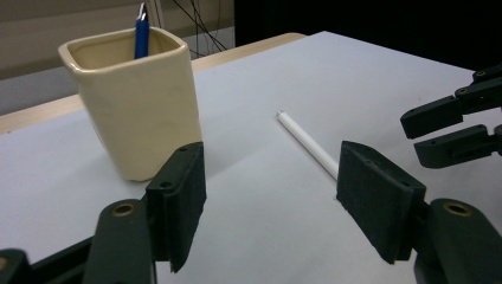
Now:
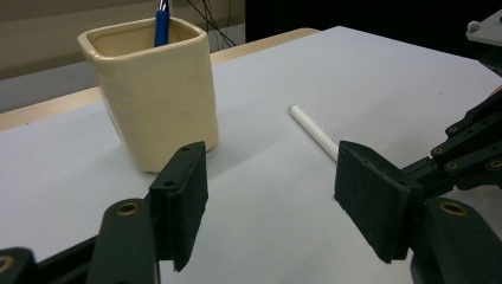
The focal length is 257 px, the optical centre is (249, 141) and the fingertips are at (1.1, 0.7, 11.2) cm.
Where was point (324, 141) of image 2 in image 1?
[313, 148]
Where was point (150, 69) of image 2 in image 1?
[130, 81]
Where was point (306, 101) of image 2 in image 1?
[292, 107]
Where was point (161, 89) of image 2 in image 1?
[142, 100]
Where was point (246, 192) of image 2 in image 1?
[234, 197]
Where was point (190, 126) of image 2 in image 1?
[172, 134]
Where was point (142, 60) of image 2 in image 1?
[123, 73]
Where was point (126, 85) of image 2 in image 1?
[106, 98]
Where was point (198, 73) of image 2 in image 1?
[179, 84]
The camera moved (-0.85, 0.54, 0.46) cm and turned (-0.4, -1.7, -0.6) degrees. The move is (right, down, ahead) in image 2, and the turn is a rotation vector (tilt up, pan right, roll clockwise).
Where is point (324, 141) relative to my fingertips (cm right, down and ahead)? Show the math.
Same point in image 1: (313, 148)
Lens distortion: small
With the camera's turn undone = (313, 148) rotated by (0.4, 1.7, 0.6) degrees = (321, 147)
Disparity in y = 147 - 141 = 6 px, too small to triangulate
Depth by eye ≈ 25.9 cm
Right of the camera = (x - centre x) × depth / focal length = (324 - 249) × 25.9 / 257 = 7.6 cm
Down from the camera = (y - centre y) × depth / focal length = (141 - 141) × 25.9 / 257 = 0.0 cm
From the fingertips = (right, down, depth) - fingertips = (7.6, 0.0, 25.9) - (1.1, 0.7, 11.2) = (6.5, -0.7, 14.7) cm
Between the fingers? no
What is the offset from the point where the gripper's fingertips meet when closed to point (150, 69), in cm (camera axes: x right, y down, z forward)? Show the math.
Same point in image 1: (130, 81)
Lens distortion: small
With the camera's turn undone = (130, 81) rotated by (0.4, 1.7, 0.6) degrees = (140, 79)
Disparity in x = 140 - 150 = -10 px
Pixels from centre = 140 - 249 = -109 px
Depth = (focal length × move right - pixels from centre × move ahead) / disparity = (257 × (-0.85) - (-109) × 0.46) / (-10) = (-218.45 - (-50.14)) / (-10) = -168.31 / (-10) = 16.8 cm
Right of the camera = (x - centre x) × depth / focal length = (150 - 249) × 16.8 / 257 = -6.5 cm
Down from the camera = (y - centre y) × depth / focal length = (69 - 141) × 16.8 / 257 = -4.7 cm
From the fingertips = (right, down, depth) - fingertips = (-6.5, -4.7, 16.8) - (1.1, 0.7, 11.2) = (-7.6, -5.4, 5.6) cm
Between the fingers? no
